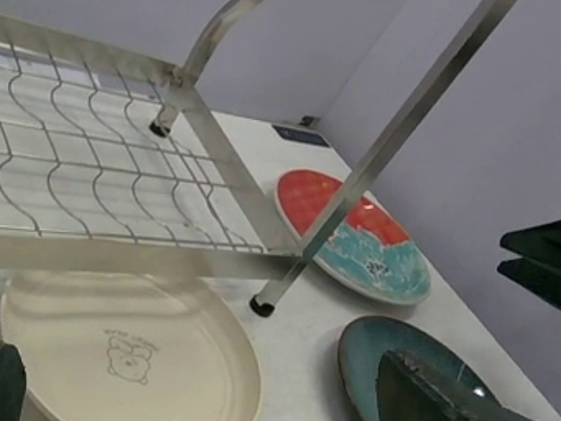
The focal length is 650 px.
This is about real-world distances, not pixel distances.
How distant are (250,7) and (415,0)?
424mm

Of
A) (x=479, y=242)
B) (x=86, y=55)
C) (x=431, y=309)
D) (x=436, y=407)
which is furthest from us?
(x=479, y=242)

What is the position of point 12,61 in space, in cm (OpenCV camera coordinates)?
(-26.6, -14.8, 63.9)

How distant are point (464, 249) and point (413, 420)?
0.824 metres

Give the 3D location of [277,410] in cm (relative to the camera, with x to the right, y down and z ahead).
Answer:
(-0.2, 15.9, 50.2)

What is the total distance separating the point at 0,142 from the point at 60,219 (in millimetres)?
98

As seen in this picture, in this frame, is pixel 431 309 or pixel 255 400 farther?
pixel 431 309

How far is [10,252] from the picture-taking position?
0.391m

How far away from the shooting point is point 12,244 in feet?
1.272

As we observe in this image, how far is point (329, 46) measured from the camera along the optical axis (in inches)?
38.12

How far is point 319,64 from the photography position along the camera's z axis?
0.987 metres

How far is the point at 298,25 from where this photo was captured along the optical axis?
904 mm

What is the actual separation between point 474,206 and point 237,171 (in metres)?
0.418

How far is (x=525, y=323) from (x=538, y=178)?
0.184 metres

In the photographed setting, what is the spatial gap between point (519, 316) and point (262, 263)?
468 millimetres

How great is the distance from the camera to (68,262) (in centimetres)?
42.2

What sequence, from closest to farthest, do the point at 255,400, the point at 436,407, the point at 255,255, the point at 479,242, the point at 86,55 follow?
the point at 436,407, the point at 255,400, the point at 255,255, the point at 86,55, the point at 479,242

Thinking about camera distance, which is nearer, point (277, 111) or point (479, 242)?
point (479, 242)

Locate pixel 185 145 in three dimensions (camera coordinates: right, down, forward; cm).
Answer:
(-11.0, -7.3, 74.7)

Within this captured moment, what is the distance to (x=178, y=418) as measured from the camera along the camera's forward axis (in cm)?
43.3

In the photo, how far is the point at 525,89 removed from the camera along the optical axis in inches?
34.28

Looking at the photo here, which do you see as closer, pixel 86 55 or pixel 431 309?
pixel 86 55

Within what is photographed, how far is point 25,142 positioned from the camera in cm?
58.0
